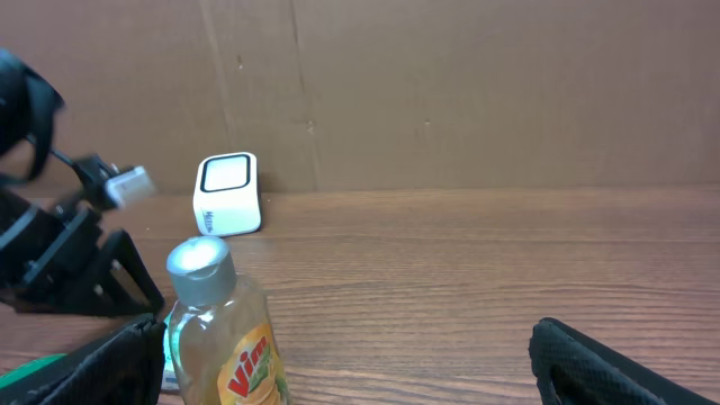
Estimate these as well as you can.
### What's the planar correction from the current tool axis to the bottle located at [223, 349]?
left by 7.0cm / down by 7.9cm

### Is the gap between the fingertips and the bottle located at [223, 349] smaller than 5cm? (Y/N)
N

